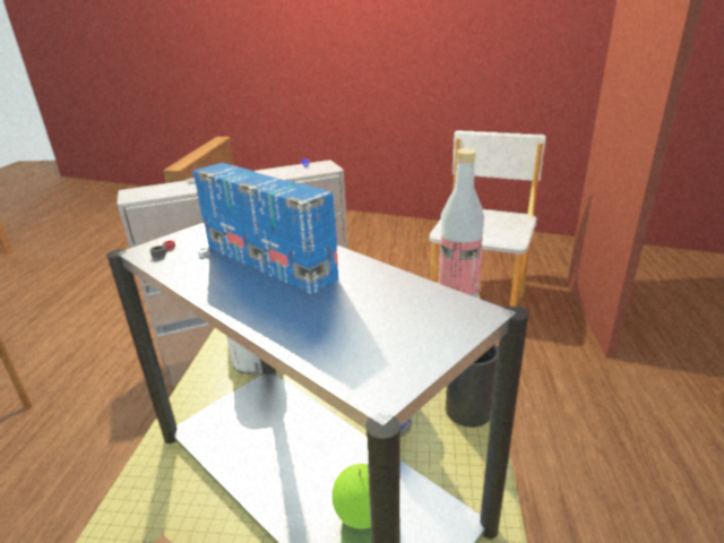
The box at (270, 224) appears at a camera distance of 459 millimeters.
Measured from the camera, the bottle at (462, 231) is 861 millimeters away.
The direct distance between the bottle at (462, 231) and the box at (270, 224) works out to 478 millimeters.
